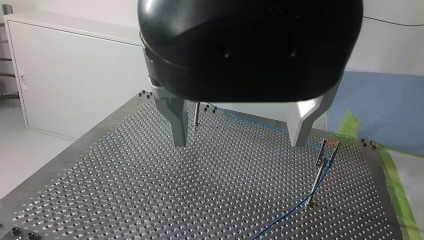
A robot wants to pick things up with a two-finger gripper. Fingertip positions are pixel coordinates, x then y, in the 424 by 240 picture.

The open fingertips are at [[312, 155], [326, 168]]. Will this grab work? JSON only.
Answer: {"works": true}

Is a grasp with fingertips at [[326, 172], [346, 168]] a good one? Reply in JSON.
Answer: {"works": false, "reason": "misses"}

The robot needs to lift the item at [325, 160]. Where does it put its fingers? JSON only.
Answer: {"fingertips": [[309, 159], [333, 164]]}

